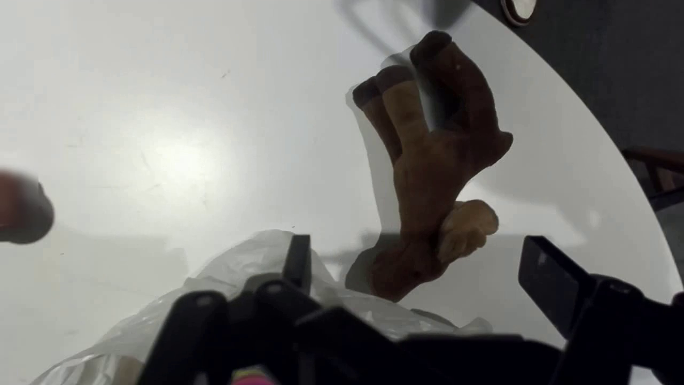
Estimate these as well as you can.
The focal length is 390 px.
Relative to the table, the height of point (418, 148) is 5 cm.
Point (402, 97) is 5 cm above the table.
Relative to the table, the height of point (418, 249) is 4 cm.
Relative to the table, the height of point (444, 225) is 5 cm.
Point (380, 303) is 4 cm above the table.
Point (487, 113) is 5 cm above the table.
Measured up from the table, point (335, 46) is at 0 cm.
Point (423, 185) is 5 cm above the table.
